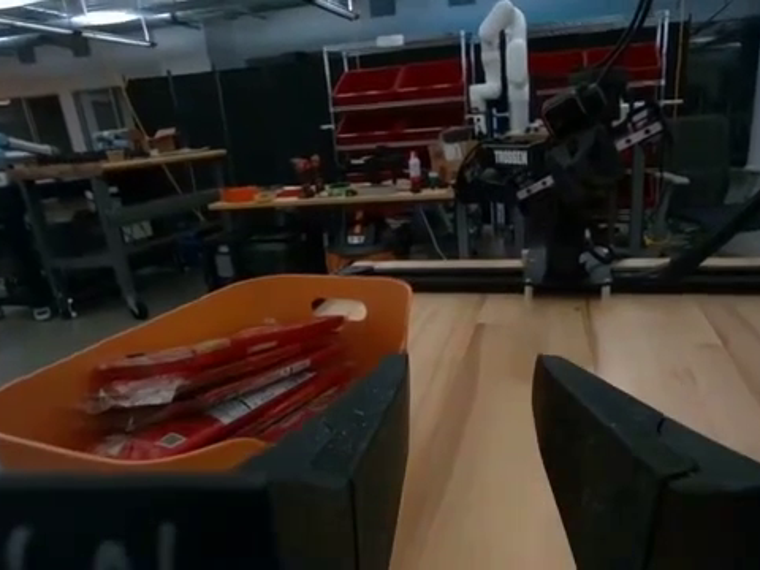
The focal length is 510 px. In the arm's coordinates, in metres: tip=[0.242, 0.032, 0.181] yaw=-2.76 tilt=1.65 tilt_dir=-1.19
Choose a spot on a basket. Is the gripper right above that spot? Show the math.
Basket: at (29, 420)
Where the gripper would land: below the image
Gap right in the image: about -0.256 m
Gap up in the image: about 0.167 m
Image right, in the arm's axes = (cos(yaw), sin(yaw)) = (cos(-2.76), sin(-2.76)) = (-0.928, -0.372)
Image up, in the arm's axes = (-sin(yaw), cos(yaw)) = (0.372, -0.928)
Move = gap right * image right + gap up * image up = -0.256 * (-0.928, -0.372) + 0.167 * (0.372, -0.928) = (0.300, -0.060) m
Goal = tip + move = (0.242, 0.032) + (0.300, -0.060) = (0.542, -0.028) m
Distance to move = sqrt(0.300^2 + (-0.060)^2) = 0.306 m
Lined up (within 0.02 m)? 0.306 >= 0.02, so no
